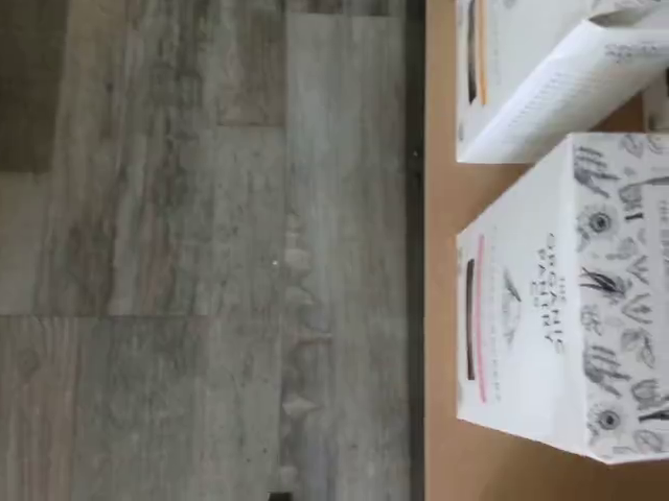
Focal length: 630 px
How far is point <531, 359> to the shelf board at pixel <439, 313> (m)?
approximately 0.142 m

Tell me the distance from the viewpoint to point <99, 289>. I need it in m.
approximately 0.459 m

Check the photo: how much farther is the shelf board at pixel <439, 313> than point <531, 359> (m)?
approximately 0.140 m

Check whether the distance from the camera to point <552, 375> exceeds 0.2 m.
yes

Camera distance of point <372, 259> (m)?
approximately 0.483 m

